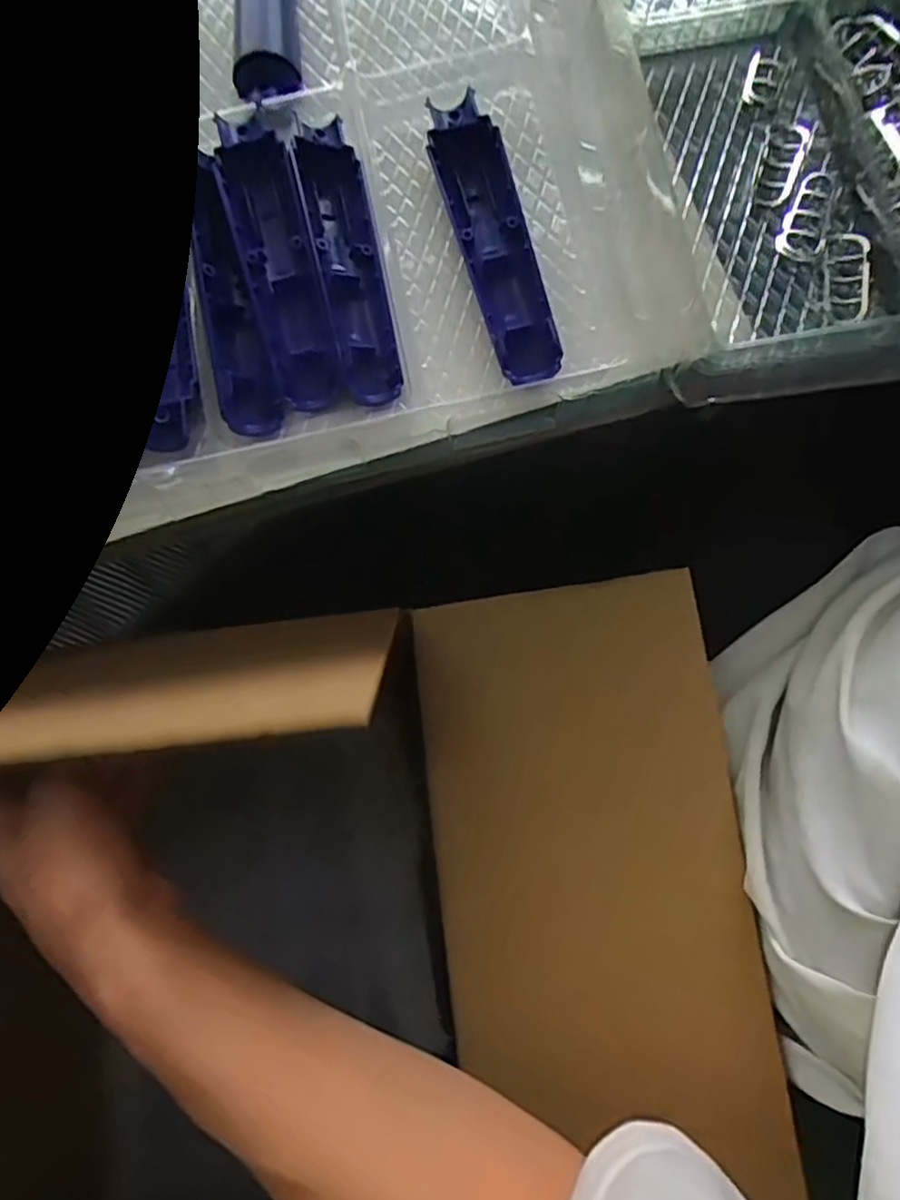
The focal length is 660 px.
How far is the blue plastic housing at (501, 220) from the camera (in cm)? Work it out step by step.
Opposite edges: (451, 109), (543, 381)
Physical span ≈ 15.2 cm
Span in the image = √((543 − 451)² + (381 − 109)²) = 287 px
Depth = focal length × physical span ÷ span in the image = 660 × 15.2 ÷ 287 = 35.0 cm
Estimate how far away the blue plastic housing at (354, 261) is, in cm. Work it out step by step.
Opposite edges: (318, 128), (382, 407)
Physical span ≈ 15.1 cm
Span in the image = √((382 − 318)² + (407 − 128)²) = 286 px
Depth = focal length × physical span ÷ span in the image = 660 × 15.1 ÷ 286 = 34.8 cm
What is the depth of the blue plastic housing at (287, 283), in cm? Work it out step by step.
Opposite edges: (243, 124), (316, 414)
Physical span ≈ 15.7 cm
Span in the image = √((316 − 243)² + (414 − 124)²) = 299 px
Depth = focal length × physical span ÷ span in the image = 660 × 15.7 ÷ 299 = 34.7 cm
